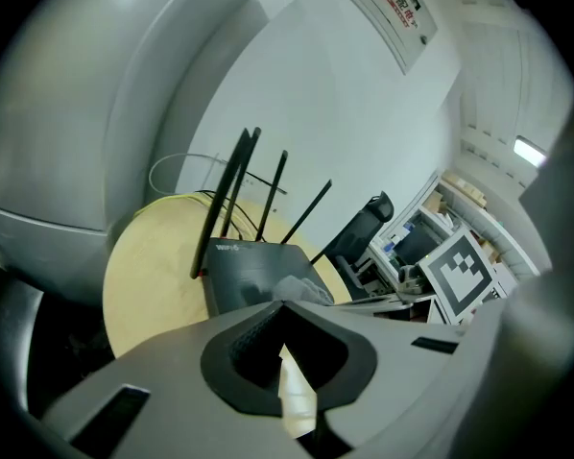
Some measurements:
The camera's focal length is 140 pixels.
- Check whether the camera can see a grey cloth.
- Yes.
- What depth would a depth sensor at the camera report for the surface at <347, 181>?
- 68.4 centimeters.
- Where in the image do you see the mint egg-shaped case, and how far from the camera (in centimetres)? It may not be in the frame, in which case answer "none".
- none
- Where in the image do you see a router, and how far from the camera (in centimetres)? It may not be in the frame, in which case answer "none".
- <252, 269>, 23.6 centimeters
